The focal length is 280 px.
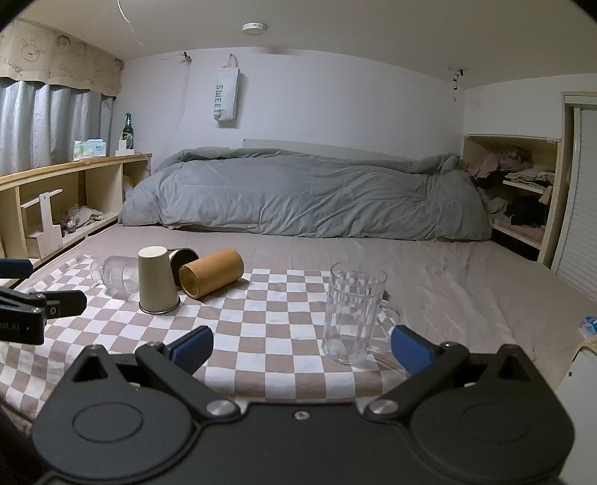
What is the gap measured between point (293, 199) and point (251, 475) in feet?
3.879

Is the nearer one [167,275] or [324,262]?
[167,275]

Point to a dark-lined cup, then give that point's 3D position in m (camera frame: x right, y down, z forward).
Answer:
(183, 257), at (-0.242, -0.003, 0.513)

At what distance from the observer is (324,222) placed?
3.906ft

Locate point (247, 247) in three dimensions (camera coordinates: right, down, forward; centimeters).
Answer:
(-21.3, -4.5, 99.7)

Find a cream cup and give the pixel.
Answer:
(156, 280)

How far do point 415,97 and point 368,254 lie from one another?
1103 mm

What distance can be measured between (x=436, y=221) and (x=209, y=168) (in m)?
1.109

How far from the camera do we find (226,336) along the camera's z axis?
1.306ft

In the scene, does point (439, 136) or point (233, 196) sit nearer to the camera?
point (233, 196)

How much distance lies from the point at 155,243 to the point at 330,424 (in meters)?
1.037

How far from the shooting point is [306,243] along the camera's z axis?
1088 millimetres

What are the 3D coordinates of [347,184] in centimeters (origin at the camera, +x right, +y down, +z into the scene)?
(20.1, -36.2, 129.9)

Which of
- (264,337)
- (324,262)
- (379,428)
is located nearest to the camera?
(379,428)

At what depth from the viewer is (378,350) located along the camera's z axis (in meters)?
0.392

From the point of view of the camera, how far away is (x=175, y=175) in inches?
44.57

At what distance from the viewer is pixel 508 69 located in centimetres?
87.0

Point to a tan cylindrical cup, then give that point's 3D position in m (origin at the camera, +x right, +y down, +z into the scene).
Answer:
(211, 272), at (-0.172, 0.024, 0.488)

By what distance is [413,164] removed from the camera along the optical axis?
1470 millimetres

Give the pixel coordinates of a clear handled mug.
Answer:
[353, 313]

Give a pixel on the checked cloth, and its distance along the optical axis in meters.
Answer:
(261,317), 0.455 meters

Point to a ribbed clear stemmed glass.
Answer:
(116, 274)

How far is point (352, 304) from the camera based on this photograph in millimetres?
334
